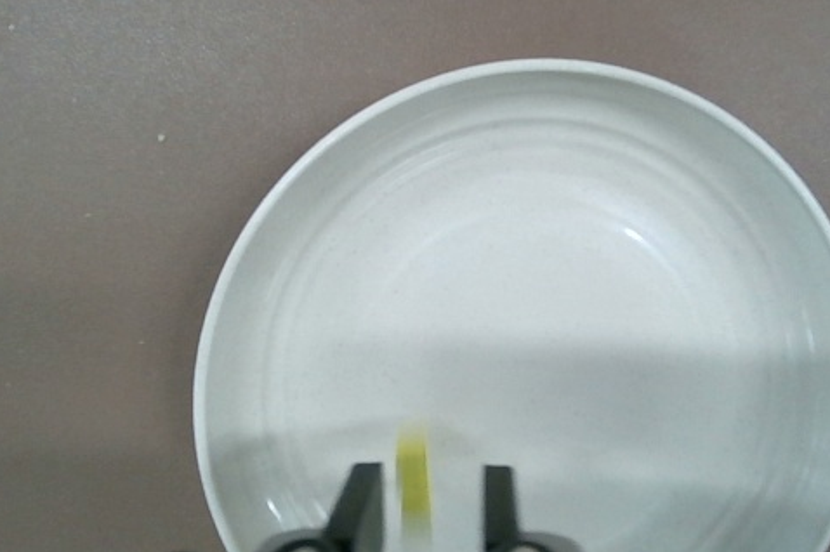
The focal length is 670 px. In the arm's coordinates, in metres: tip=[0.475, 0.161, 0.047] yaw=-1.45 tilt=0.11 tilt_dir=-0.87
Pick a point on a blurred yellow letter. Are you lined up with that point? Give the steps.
Blurred yellow letter: at (419, 474)
Spot straight below the gripper: (431, 442)
Offset right in the picture ≈ -0.004 m
Offset up in the picture ≈ -0.011 m
Picture right, in the arm's axes = (cos(yaw), sin(yaw)) = (cos(-1.45), sin(-1.45)) = (0.121, -0.993)
Picture up, in the arm's axes = (-sin(yaw), cos(yaw)) = (0.993, 0.121)
Move = offset right · picture right + offset up · picture up = -0.004 · (0.121, -0.993) + (-0.011) · (0.993, 0.121) = (-0.011, 0.003) m
New position = tip + move = (0.475, 0.161) + (-0.011, 0.003) = (0.464, 0.164) m
Distance to move = √((-0.011)² + 0.003²) = 0.011 m
Lined up (within 0.02 m)? 0.011 < 0.02, so yes
